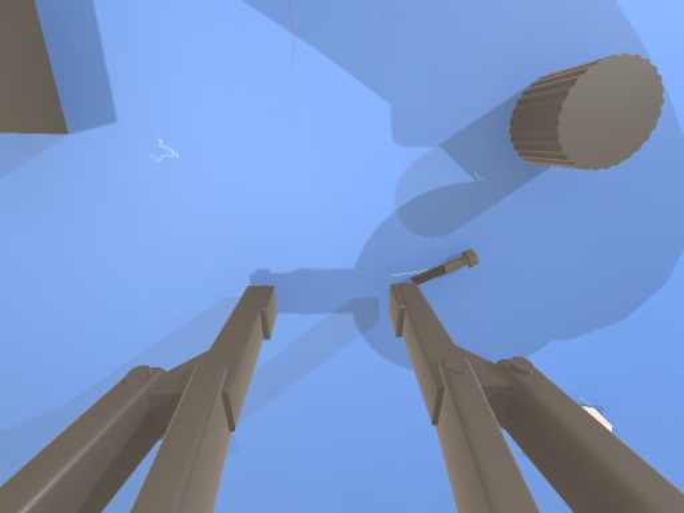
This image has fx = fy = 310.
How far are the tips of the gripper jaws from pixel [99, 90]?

4 in in a straight line.

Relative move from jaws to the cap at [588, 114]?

Should be 3 in to the right, 2 in up and 0 in back.

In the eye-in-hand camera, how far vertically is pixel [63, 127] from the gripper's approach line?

2 in up.

